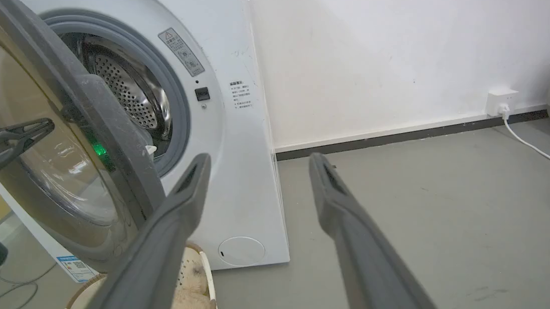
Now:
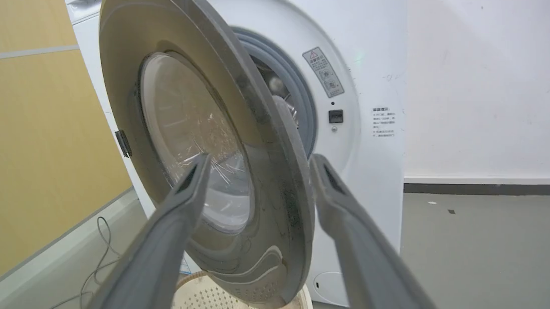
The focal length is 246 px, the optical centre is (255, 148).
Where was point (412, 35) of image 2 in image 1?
[282, 17]
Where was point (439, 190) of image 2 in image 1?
[324, 151]
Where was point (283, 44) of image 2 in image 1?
[136, 26]
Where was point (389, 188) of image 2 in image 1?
[259, 154]
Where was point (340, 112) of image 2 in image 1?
[205, 89]
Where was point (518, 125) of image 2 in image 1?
[372, 89]
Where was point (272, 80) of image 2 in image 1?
[131, 62]
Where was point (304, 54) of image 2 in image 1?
[159, 35]
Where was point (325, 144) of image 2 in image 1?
[199, 122]
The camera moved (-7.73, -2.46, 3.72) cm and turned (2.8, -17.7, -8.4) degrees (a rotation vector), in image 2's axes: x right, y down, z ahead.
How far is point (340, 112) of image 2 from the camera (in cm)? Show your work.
In image 1: (205, 89)
Lens distortion: small
Without the rotation = (205, 89) rotated by (-2.8, 17.7, 8.4) degrees = (290, 101)
Shift in x = 290 - 340 = -50 px
Pixels from centre = 290 - 255 = 35 px
Depth = (focal length * move right - pixels from centre * move ahead) / shift = (246 * (-7.73) - 35 * 3.72) / (-50) = (-1901.58 - 130.2) / (-50) = -2031.78 / (-50) = 40.6 cm
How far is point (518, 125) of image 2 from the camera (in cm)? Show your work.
In image 1: (372, 89)
Lens distortion: too large to triangulate
Depth by eye ≈ 71.2 cm
